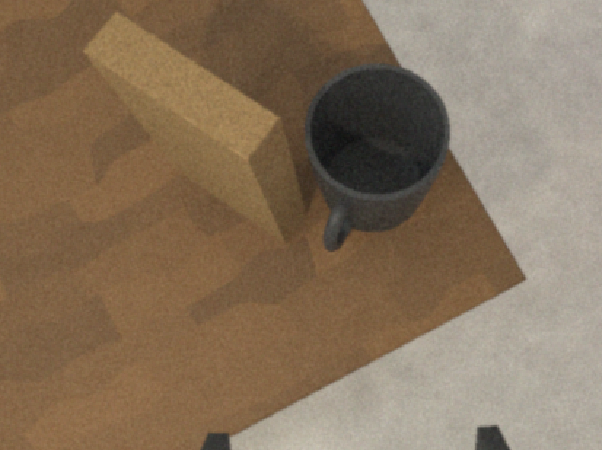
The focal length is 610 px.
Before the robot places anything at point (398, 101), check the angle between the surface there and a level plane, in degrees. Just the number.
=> 87
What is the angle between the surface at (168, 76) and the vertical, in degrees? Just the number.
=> 90
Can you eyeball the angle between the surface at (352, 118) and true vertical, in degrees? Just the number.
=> 4
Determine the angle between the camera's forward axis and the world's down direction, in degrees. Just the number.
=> 17
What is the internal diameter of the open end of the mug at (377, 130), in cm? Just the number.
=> 8.7
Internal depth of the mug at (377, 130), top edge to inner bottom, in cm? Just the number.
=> 9.7
